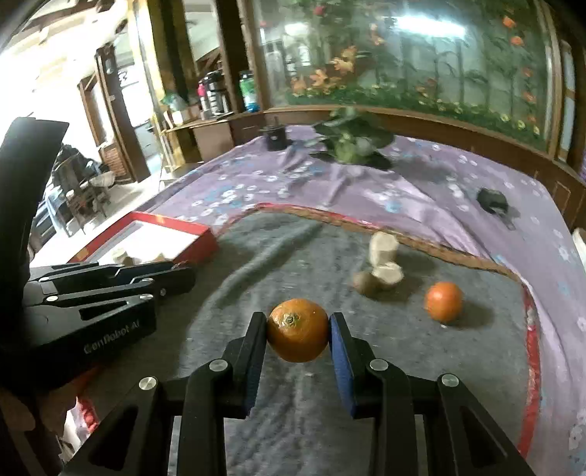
Prompt: When you look at this photo, can you tell me which of the two, the brown kiwi-like fruit @ (363,282) or the spot at pixel (254,116), is positioned farther away from the camera that took it?
Response: the spot at pixel (254,116)

Prompt: What's the length of the vector from the brown kiwi-like fruit @ (363,282) to the spot at pixel (154,196)?
Response: 48.9 cm

Prompt: Which has more distance from the camera: the spot at pixel (276,133) or the spot at pixel (193,97)?
Response: the spot at pixel (193,97)

Prompt: Which one is deeper in the image, the spot at pixel (297,113) or the spot at pixel (154,196)?
Response: the spot at pixel (297,113)

Prompt: camera to the spot at pixel (109,347) longer than camera to the spot at pixel (339,305)?
Response: no

Prompt: Can you estimate how far the spot at pixel (193,97) is from the spot at pixel (109,347)?
Response: 235.3 cm

Prompt: How far off is the spot at pixel (276,133) from the spot at pixel (297,113)?
Response: 94.4 cm

